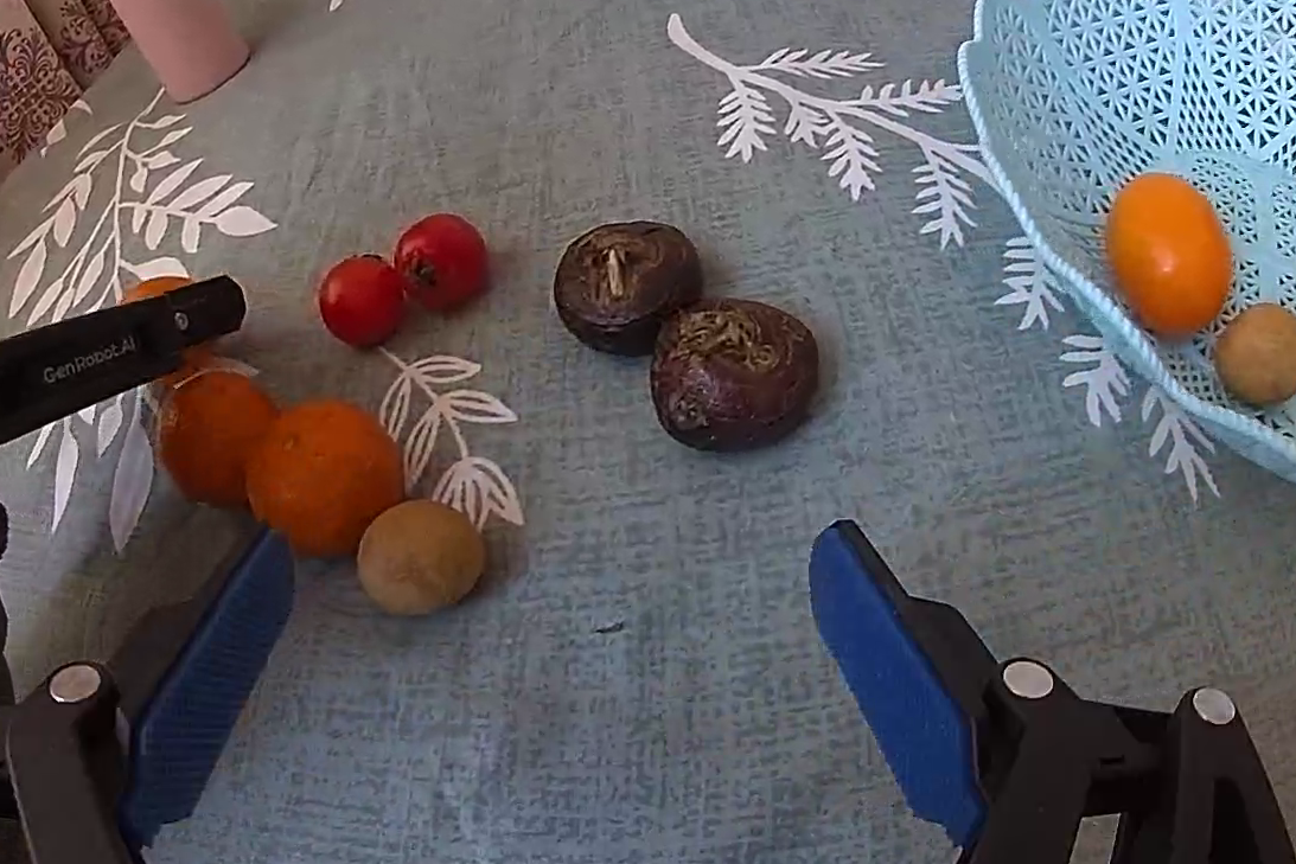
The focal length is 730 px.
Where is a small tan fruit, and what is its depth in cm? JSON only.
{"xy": [422, 556], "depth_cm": 14.9}
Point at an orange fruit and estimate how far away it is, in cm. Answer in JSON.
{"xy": [1168, 254], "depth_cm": 12.4}
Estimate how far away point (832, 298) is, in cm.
18.4
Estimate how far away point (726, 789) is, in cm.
11.5
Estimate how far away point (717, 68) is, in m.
0.265
